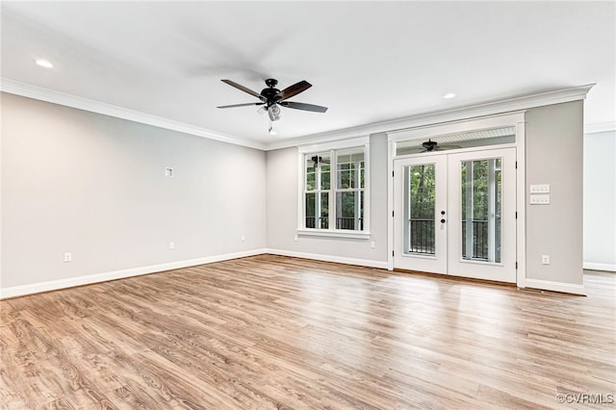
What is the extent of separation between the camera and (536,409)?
168 cm

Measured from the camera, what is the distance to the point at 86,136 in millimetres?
4453

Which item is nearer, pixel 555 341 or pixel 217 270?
pixel 555 341

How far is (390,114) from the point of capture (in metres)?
5.04

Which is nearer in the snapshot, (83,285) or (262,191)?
(83,285)

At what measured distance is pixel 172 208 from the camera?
18.1 feet

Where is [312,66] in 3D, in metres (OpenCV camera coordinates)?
(0.05, -1.53, 3.30)

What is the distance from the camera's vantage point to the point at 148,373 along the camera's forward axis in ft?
6.67

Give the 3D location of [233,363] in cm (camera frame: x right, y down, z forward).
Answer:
(-54, 116, 218)

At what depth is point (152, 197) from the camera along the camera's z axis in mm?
5227

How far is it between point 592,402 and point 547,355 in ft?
1.84

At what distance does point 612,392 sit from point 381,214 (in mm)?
3959

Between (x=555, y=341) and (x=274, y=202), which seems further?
(x=274, y=202)

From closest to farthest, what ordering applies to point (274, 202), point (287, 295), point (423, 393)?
point (423, 393)
point (287, 295)
point (274, 202)

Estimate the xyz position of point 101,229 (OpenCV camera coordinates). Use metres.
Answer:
(-3.18, 0.38, 4.59)

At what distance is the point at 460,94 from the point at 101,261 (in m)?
5.83

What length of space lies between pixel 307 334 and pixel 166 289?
2494 millimetres

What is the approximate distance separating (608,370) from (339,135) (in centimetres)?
506

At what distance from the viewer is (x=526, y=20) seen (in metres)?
2.48

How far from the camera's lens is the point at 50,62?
3211 millimetres

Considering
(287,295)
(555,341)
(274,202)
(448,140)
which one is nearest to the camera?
(555,341)

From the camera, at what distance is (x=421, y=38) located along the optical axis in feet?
8.99

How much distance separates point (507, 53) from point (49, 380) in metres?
4.70
